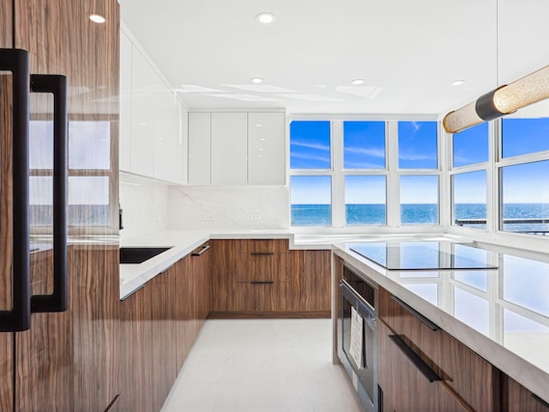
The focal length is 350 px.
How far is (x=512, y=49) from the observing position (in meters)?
2.58

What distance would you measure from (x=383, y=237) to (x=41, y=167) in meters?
4.05

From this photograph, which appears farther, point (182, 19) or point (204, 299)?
point (204, 299)

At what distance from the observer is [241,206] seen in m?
4.32

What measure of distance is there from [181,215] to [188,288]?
1824mm

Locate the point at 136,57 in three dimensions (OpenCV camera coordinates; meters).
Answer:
(-0.96, -1.03, 2.39)

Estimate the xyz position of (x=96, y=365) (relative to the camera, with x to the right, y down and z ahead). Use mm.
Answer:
(-435, 390, 843)

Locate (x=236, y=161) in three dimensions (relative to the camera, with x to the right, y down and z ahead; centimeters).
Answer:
(-43, -51, 397)

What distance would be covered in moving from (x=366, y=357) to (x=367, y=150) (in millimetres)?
3224

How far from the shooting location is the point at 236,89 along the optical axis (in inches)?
133

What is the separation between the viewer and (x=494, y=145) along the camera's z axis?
11.9 ft

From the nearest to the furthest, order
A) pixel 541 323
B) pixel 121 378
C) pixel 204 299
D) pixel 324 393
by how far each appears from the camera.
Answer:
pixel 541 323
pixel 121 378
pixel 324 393
pixel 204 299

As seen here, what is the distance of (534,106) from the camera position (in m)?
3.13

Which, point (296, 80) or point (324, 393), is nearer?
point (324, 393)

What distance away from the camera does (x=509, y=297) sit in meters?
1.01

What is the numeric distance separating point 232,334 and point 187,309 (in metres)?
0.79

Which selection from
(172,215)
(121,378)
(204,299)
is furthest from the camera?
(172,215)

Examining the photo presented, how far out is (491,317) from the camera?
0.85 meters

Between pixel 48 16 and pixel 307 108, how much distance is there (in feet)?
11.9

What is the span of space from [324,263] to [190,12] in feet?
8.37

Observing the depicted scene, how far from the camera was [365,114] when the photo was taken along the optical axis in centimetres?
444

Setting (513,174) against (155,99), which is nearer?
(155,99)

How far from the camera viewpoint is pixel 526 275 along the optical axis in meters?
1.29
